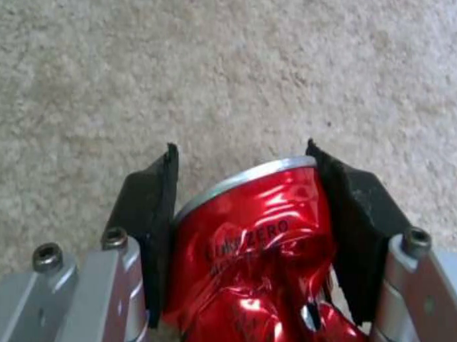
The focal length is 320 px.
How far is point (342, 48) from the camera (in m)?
0.20
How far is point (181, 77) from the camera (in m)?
0.16
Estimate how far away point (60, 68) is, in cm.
14.0
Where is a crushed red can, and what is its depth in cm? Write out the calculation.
Location: (249, 307)
Edges: (166, 319), (329, 270)
Apparent size = √((329 - 166)² + (319 - 270)²) = 170 px
Actual size ≈ 5.2 cm
Distance from the camera = focal length × actual size / apparent size = 320 × 5.2 / 170 = 9.8 cm
